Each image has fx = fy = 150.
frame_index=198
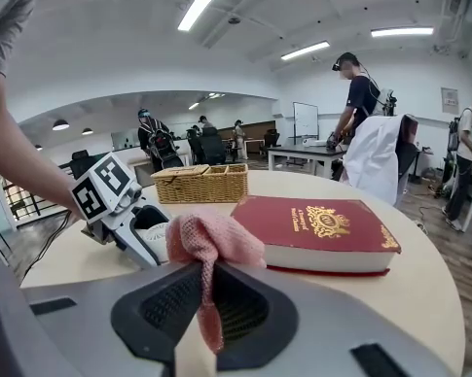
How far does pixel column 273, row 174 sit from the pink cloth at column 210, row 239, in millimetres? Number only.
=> 657
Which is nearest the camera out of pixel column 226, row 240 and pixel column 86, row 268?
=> pixel column 226, row 240
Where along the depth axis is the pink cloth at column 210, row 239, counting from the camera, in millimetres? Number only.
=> 103
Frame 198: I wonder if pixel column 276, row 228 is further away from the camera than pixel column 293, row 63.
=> No
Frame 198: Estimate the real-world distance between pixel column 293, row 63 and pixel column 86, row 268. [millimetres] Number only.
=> 5756
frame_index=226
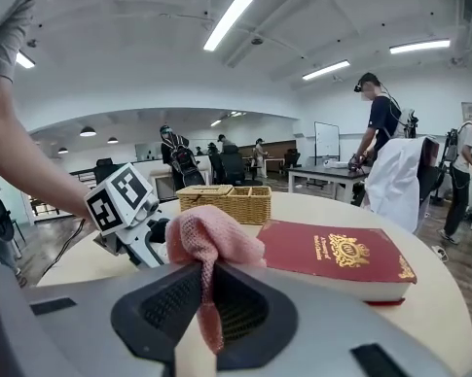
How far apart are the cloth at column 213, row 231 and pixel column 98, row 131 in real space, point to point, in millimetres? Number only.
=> 5519
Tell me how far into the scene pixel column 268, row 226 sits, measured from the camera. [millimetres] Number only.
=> 328
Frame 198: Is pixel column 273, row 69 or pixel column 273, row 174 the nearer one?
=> pixel column 273, row 174
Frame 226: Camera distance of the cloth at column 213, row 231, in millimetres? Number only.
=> 102
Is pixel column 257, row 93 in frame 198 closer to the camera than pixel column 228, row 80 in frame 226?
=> No
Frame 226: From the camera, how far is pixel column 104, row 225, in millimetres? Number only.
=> 153
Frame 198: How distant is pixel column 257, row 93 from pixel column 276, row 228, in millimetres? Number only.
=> 4931
